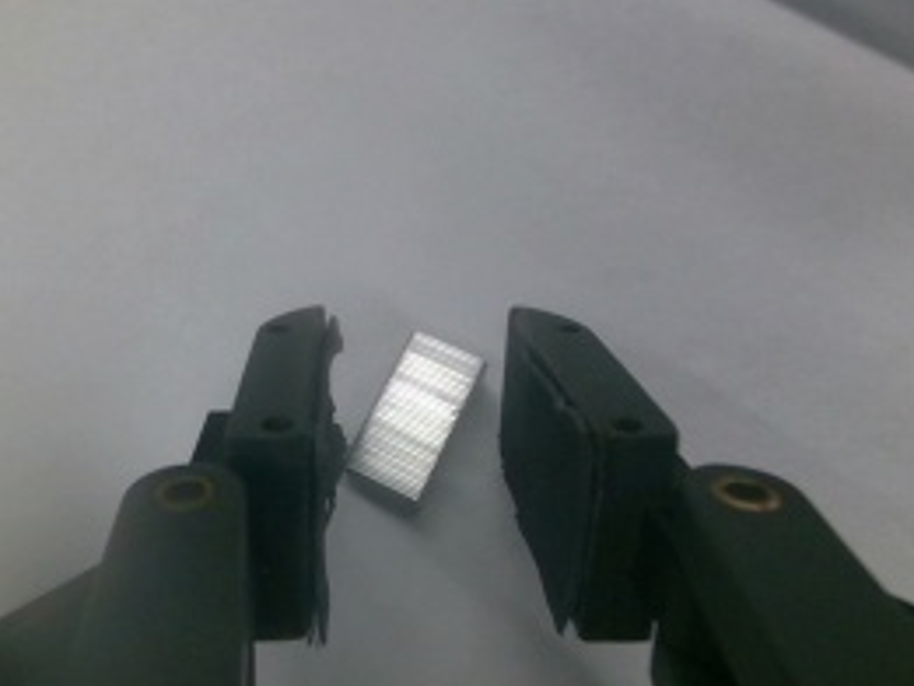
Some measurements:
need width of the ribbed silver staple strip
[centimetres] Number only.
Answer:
1.2
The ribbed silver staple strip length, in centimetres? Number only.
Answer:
2.5
